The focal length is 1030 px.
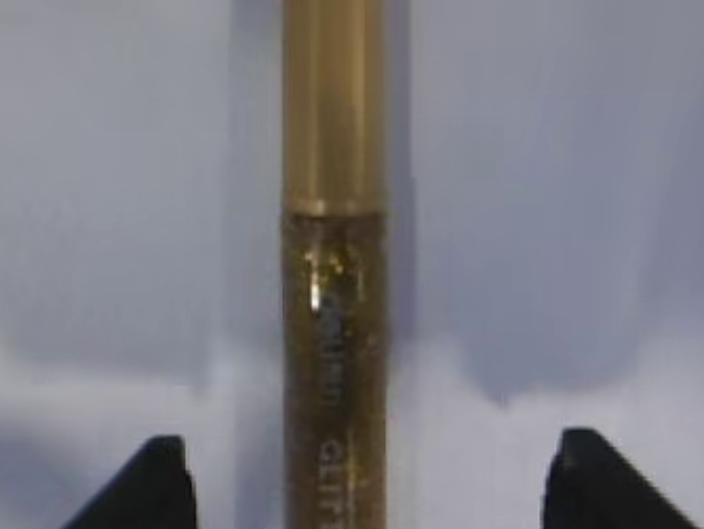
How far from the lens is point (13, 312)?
15.2 centimetres

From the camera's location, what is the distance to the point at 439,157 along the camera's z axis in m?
0.14

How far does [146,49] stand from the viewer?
0.14 metres

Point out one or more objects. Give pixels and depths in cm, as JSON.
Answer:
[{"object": "glue stick", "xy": [331, 369], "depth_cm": 13.6}]

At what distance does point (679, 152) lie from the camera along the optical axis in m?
0.14

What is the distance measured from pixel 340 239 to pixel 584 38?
4.1cm

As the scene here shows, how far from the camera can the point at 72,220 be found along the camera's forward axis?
0.485 feet

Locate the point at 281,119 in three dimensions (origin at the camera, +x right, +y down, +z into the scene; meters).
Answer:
(-0.010, -0.020, 0.140)

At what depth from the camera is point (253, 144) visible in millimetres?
142

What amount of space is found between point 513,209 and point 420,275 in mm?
16

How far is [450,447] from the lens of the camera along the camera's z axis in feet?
0.49

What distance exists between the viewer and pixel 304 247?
0.436 ft

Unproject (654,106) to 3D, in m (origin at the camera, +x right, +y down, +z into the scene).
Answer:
(0.040, -0.021, 0.134)

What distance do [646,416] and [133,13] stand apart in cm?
9.0

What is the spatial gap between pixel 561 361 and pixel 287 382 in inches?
1.51
